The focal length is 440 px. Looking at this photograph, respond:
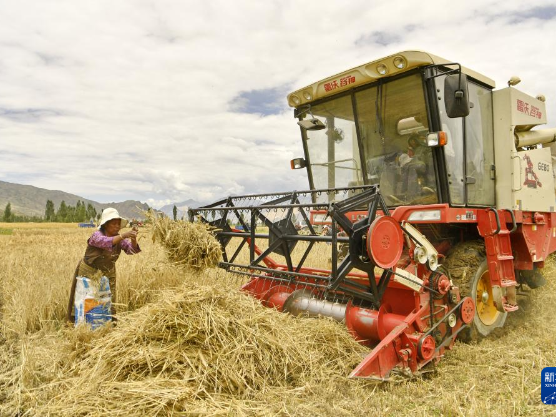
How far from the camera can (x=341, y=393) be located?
316cm

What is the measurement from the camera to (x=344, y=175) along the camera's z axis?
5.36 m

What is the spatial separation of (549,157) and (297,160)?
3347mm

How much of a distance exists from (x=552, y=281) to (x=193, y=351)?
5.29m

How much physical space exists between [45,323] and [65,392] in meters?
2.26

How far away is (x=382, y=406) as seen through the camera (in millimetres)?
3019

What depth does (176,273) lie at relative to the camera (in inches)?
194

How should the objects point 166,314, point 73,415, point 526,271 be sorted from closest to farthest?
1. point 73,415
2. point 166,314
3. point 526,271

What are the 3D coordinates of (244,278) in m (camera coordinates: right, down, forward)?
(-0.46, 0.97, 6.09)

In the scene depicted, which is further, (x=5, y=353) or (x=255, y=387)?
(x=5, y=353)

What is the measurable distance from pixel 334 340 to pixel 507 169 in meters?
3.00

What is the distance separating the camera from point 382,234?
141 inches

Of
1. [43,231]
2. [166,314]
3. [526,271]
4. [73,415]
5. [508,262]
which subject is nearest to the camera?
[73,415]

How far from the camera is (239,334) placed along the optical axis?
316cm

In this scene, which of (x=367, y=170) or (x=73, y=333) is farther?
(x=367, y=170)

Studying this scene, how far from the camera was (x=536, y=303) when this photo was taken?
5.74 metres

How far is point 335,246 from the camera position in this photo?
357cm

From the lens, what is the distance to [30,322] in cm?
474

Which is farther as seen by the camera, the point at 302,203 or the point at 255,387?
the point at 302,203

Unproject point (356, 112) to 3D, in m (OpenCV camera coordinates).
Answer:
(0.89, -1.09, 4.93)

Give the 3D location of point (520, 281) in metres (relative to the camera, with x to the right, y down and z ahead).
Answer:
(3.19, 0.96, 5.73)

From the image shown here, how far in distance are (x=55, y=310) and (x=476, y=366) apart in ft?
14.6

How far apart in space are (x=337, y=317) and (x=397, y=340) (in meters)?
0.66
